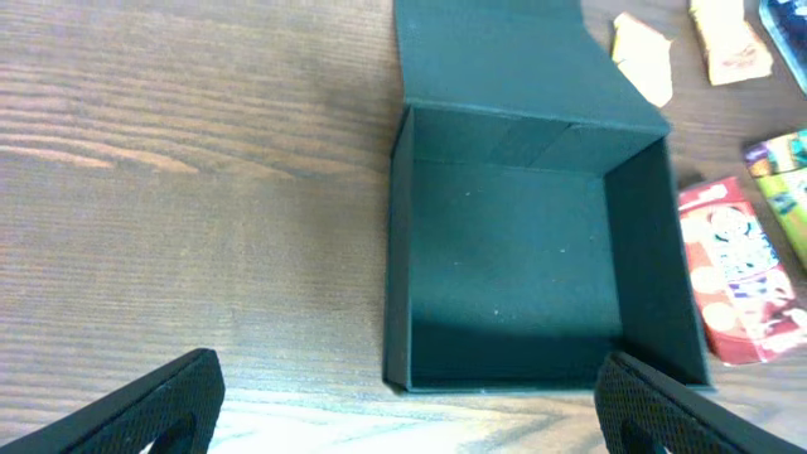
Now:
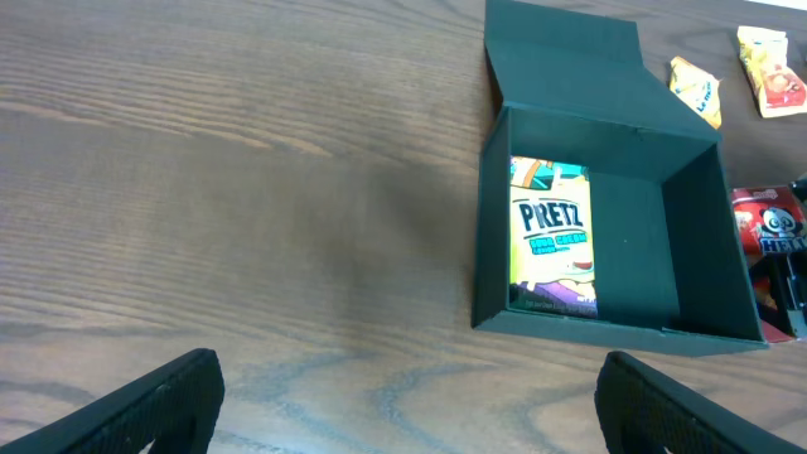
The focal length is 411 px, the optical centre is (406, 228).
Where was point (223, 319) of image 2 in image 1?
[57, 410]
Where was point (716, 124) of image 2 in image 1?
[666, 100]
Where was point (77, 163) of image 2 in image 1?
out of view
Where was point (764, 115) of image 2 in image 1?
[714, 82]
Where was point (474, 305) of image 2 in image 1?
[384, 352]
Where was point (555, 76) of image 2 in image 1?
[476, 50]
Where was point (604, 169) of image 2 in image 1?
[537, 164]
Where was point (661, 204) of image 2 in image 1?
[602, 201]
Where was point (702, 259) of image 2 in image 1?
[646, 273]
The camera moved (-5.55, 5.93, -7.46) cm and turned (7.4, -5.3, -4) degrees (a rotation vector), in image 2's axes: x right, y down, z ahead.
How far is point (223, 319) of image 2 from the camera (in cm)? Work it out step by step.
Same point in image 1: (57, 410)
Lens distortion: small
With the camera's turn undone = (57, 410) rotated by (-7.4, 5.3, 4) degrees = (86, 437)
Disparity in x = 86 − 223 = -137 px
Pixels from centre = 86 − 406 = -320 px
Depth = (focal length × move right − pixels from centre × move ahead) ÷ disparity = (411 × (-5.55) − (-320) × (-7.46)) ÷ (-137) = (-2281.05 − 2387.2) ÷ (-137) = -4668.25 ÷ (-137) = 34.1 cm
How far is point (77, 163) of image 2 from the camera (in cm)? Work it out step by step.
Same point in image 1: out of view, so can't triangulate
Estimated depth ≈ 37.5 cm
